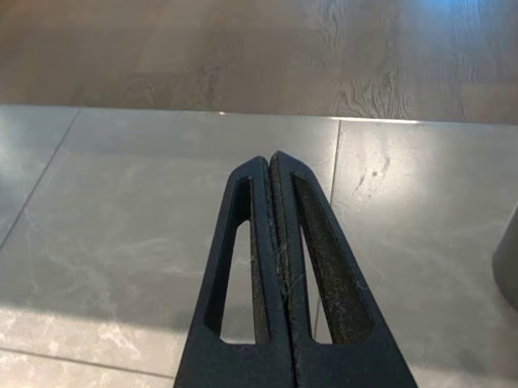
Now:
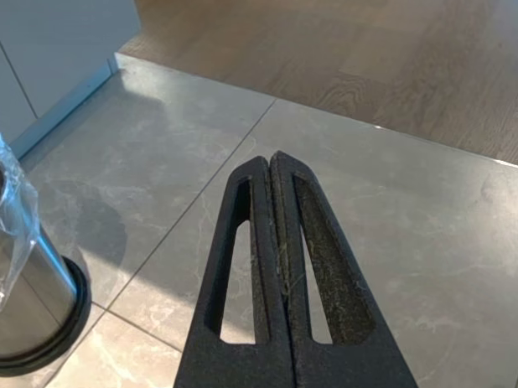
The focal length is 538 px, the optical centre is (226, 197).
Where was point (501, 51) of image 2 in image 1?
[269, 26]
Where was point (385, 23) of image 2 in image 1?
[168, 22]
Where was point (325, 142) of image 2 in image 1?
[131, 135]
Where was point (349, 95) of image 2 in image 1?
[147, 90]
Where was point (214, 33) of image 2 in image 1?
[12, 62]
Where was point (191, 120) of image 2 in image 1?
[3, 145]
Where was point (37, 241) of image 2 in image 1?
out of view
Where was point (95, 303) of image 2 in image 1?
out of view
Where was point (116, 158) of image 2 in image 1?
out of view
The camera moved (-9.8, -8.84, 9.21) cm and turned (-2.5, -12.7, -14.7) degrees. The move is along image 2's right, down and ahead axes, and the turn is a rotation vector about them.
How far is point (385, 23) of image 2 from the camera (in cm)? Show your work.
In image 1: (168, 22)
Lens distortion: small
Corrected for the turn = (168, 22) rotated by (2.5, 12.7, 14.7) degrees = (337, 0)
Parallax in x = 337 − 385 = -48 px
Pixels from centre = 337 − 226 = 111 px
Depth = (focal length × move right − pixels from centre × move ahead) / parallax = (538 × (-9.8) − 111 × 9.21) / (-48) = (-5272.4 − 1022.31) / (-48) = -6294.71 / (-48) = 131.1 cm
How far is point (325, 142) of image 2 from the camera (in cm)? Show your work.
In image 1: (131, 135)
Lens distortion: small
Corrected for the turn = (131, 135) rotated by (2.5, 12.7, 14.7) degrees = (271, 105)
Parallax in x = 271 − 325 = -54 px
Pixels from centre = 271 − 226 = 45 px
Depth = (focal length × move right − pixels from centre × move ahead) / parallax = (538 × (-9.8) − 45 × 9.21) / (-54) = (-5272.4 − 414.45) / (-54) = -5686.85 / (-54) = 105.3 cm
